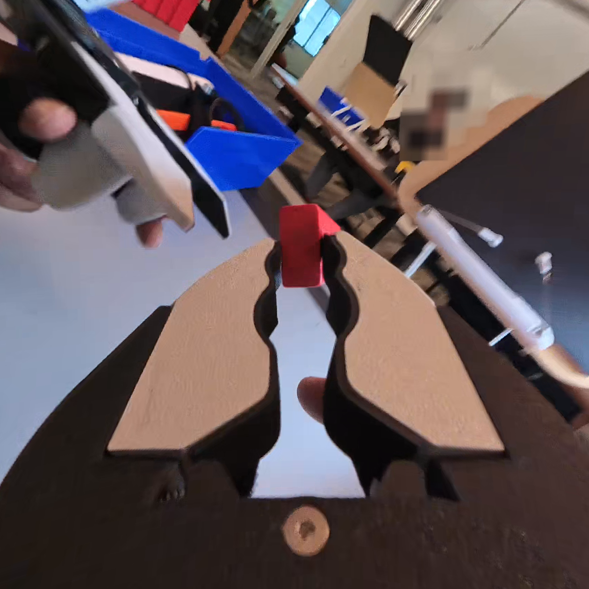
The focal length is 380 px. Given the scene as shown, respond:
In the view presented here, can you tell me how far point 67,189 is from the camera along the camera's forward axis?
0.545 feet

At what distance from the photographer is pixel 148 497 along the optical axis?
6.0cm

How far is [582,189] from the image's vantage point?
424 millimetres

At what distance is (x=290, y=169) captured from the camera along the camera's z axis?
2.008m

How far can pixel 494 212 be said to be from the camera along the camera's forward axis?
45.2 cm

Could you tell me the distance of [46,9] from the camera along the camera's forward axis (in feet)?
0.522

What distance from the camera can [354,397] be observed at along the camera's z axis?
0.073 meters

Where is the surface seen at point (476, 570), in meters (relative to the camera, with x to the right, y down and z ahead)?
(0.022, 0.033, 0.048)

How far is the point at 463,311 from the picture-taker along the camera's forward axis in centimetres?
161.7

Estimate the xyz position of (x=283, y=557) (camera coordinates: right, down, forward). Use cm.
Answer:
(-0.1, 3.2, 5.0)

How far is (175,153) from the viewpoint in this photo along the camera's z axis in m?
0.217

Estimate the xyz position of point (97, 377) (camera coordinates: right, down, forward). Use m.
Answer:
(-0.039, 0.016, 0.079)
